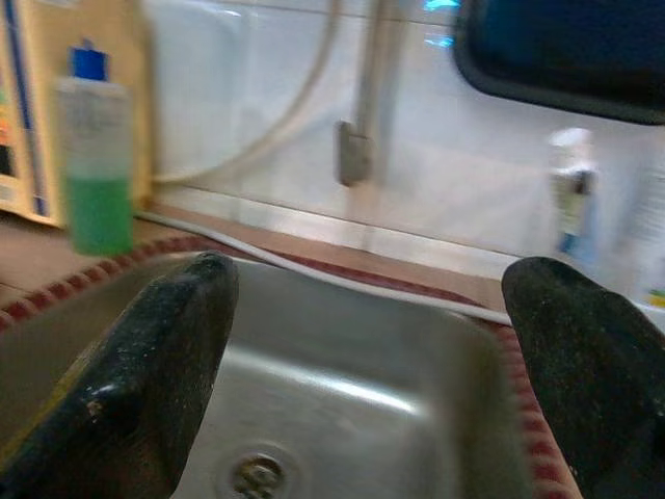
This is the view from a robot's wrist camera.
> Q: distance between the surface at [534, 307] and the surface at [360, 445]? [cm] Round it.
42 cm
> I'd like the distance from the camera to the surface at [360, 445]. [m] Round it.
0.45 m
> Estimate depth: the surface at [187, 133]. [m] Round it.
0.57 m
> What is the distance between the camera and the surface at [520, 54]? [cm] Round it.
41 cm
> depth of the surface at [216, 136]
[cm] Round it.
56 cm
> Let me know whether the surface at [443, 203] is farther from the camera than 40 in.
no
